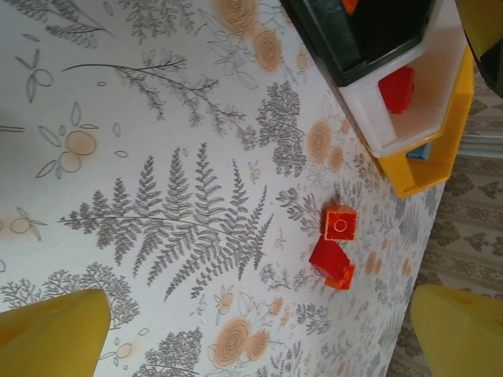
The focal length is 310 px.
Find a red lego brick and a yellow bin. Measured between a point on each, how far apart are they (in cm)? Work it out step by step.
Red lego brick: at (341, 217), depth ~ 32.0 cm
Yellow bin: at (411, 176), depth ~ 39.2 cm
Difference in the image plane ~ 12.0 cm
Depth difference = 39.2 - 32.0 = 7.2 cm
Total distance = sqrt(difference in the image plane**2 + depth difference**2) = sqrt(12.0**2 + 7.2**2) = 14.0 cm
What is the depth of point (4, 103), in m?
0.12
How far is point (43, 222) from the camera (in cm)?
13.5
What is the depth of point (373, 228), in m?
0.45
